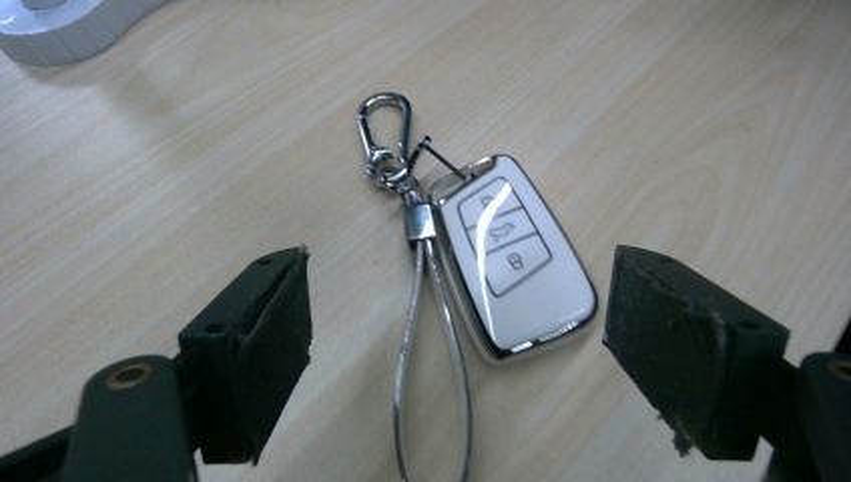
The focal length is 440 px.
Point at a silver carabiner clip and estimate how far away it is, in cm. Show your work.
Location: (388, 165)
Edges: (363, 145), (405, 142)
Size in the image = sqrt((405 - 363)^2 + (145 - 142)^2) = 42 px
Real size: about 1.6 cm
Depth = focal length * real size / size in the image = 440 * 1.6 / 42 = 16.8 cm
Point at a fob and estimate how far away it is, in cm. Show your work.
Location: (518, 280)
Edges: (465, 167), (547, 343)
Size in the image = sqrt((547 - 465)^2 + (343 - 167)^2) = 194 px
Real size: about 6.4 cm
Depth = focal length * real size / size in the image = 440 * 6.4 / 194 = 14.5 cm
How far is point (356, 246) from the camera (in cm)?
15.1
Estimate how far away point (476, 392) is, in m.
0.131
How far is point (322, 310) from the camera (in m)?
0.140
